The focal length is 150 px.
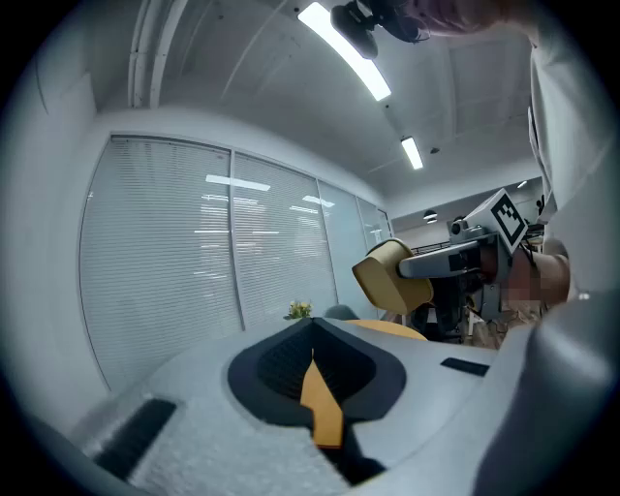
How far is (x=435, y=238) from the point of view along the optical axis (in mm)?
5084

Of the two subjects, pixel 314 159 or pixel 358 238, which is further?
pixel 358 238

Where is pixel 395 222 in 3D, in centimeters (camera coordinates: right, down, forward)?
(266.8, -78.8, 420.1)

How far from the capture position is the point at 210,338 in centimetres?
75.4

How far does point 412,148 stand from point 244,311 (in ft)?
10.221

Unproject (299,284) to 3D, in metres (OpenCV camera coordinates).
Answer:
(-0.103, 0.344, 1.331)

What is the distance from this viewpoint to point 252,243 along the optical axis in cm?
109.6

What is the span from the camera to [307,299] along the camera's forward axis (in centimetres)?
135.8

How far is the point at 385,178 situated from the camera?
3.738 meters

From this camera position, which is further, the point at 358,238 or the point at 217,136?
the point at 358,238

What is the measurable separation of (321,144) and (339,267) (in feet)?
6.396

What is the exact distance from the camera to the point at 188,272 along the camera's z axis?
75.1cm

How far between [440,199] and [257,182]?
4.355m

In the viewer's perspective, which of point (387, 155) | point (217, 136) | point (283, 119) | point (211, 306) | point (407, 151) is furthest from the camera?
point (387, 155)

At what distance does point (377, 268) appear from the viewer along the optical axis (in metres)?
0.195

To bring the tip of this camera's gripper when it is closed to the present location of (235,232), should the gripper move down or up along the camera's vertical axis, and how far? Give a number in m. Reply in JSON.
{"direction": "up", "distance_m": 0.168}

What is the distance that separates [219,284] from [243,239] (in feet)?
1.209

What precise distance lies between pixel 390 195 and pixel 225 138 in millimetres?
4143

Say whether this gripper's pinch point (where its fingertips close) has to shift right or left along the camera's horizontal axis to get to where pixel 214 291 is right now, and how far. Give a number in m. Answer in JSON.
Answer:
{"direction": "left", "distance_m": 0.646}

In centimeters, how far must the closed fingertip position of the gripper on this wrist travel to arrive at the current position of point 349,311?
145.6

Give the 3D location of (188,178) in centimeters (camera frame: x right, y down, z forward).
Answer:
(-87.1, -49.0, 80.6)

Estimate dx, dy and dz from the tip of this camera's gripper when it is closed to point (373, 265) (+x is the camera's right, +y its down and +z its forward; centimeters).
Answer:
(8.3, -2.6, 9.2)

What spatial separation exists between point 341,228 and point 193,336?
192.3 cm

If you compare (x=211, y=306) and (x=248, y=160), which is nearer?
(x=211, y=306)

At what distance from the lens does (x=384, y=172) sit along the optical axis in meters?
3.478

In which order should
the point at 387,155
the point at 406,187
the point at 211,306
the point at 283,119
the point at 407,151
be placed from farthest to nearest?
the point at 406,187, the point at 387,155, the point at 407,151, the point at 283,119, the point at 211,306

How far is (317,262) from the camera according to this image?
1544 mm
